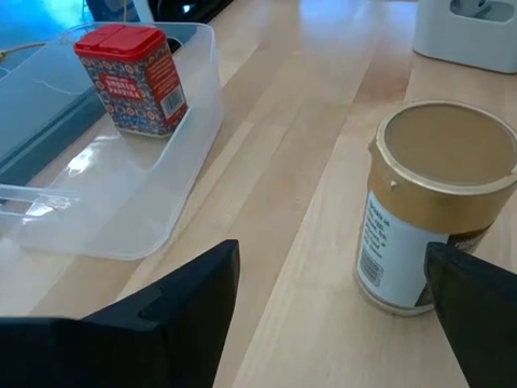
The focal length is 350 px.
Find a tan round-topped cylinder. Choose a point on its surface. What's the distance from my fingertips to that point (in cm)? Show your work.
Where the fingertips would meet: pixel (325, 258), depth ≈ 11.0 cm
Tan round-topped cylinder: pixel (435, 205), depth ≈ 13.0 cm
Forward = object depth − fingertip depth = 13.0 − 11.0 = 2.0 cm
Right of the fingertips ≈ 4.3 cm
Down from the fingertips ≈ -1.6 cm
Straight-line distance = √(forward² + right² + down²) = √(2.0² + 4.3² + (-1.6)²) = 5.0 cm
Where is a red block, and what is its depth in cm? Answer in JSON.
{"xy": [129, 65], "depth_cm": 26.7}
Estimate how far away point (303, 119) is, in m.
0.33
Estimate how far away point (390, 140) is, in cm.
14.4
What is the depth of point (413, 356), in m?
0.19
